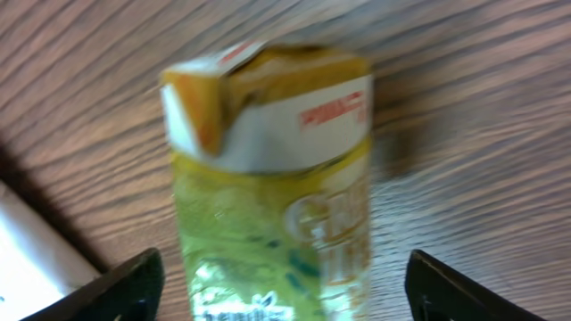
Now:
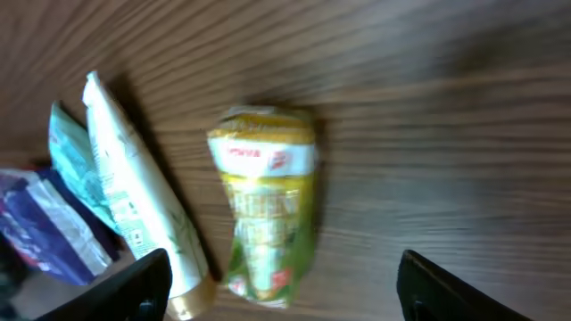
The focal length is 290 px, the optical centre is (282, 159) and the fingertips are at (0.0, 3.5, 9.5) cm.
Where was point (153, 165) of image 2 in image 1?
[33, 219]
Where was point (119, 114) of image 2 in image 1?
out of view
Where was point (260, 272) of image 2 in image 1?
out of view
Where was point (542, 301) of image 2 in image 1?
out of view
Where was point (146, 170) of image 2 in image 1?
[23, 234]
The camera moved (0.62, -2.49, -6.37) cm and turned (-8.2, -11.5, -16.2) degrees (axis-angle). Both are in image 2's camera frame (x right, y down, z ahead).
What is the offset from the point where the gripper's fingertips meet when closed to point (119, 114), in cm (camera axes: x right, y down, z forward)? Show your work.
In image 1: out of view, so can't triangulate
Depth ≈ 21.8 cm
Right of the camera = (x − centre x) × depth ÷ focal length = (119 − 282) × 21.8 ÷ 290 = -12.3 cm
Down from the camera = (y − centre y) × depth ÷ focal length = (114 − 159) × 21.8 ÷ 290 = -3.4 cm
From the fingertips = (right, down, depth) − fingertips = (-12.3, -3.4, 21.8) − (0.0, 3.5, 9.5) = (-12.3, -6.9, 12.3) cm
If I closed now, would that point be between the fingertips? no
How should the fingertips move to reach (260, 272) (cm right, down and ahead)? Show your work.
In image 1: out of view, so can't triangulate
Depth ≈ 17.3 cm
Right of the camera = (x − centre x) × depth ÷ focal length = (260 − 282) × 17.3 ÷ 290 = -1.3 cm
Down from the camera = (y − centre y) × depth ÷ focal length = (272 − 159) × 17.3 ÷ 290 = 6.7 cm
From the fingertips = (right, down, depth) − fingertips = (-1.3, 6.7, 17.3) − (0.0, 3.5, 9.5) = (-1.3, 3.2, 7.8) cm
If I closed now, would that point be between the fingertips? no
